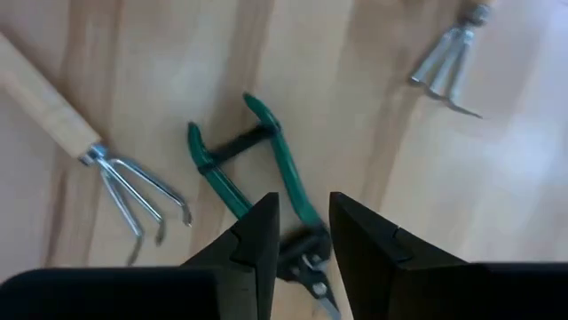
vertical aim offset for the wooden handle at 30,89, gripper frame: 3.8 centimeters up
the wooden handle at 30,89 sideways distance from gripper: 13.5 centimeters left
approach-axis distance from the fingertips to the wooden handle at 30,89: 4.8 centimeters
